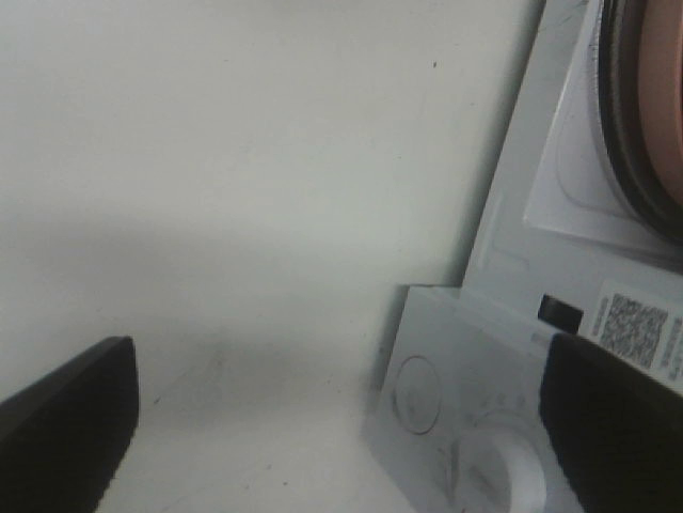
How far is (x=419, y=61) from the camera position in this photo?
27.2cm

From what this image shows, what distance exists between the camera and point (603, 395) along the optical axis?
97 mm

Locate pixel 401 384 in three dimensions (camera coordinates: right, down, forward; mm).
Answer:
(32, 79, 286)

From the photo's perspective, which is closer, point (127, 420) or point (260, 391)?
point (127, 420)

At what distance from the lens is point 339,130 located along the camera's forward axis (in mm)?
262

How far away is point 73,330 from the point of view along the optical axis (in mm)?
231

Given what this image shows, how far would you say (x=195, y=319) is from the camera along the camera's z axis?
0.829 ft

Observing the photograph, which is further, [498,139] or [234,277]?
[498,139]

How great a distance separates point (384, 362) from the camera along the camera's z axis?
306mm

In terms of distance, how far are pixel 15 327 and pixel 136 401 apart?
0.455 feet

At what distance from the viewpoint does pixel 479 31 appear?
11.11 inches

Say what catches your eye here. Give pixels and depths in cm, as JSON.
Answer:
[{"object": "white knob", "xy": [502, 470], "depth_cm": 19.7}, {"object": "QR sticker", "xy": [635, 326], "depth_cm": 18.1}]

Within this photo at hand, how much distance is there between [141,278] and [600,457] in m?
0.196

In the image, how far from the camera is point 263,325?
26.8 cm

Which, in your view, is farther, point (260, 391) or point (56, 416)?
point (260, 391)

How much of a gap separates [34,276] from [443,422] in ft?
0.624

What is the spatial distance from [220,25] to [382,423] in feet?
0.717

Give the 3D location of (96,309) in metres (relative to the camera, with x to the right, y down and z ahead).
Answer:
(-0.106, 0.032, 0.233)
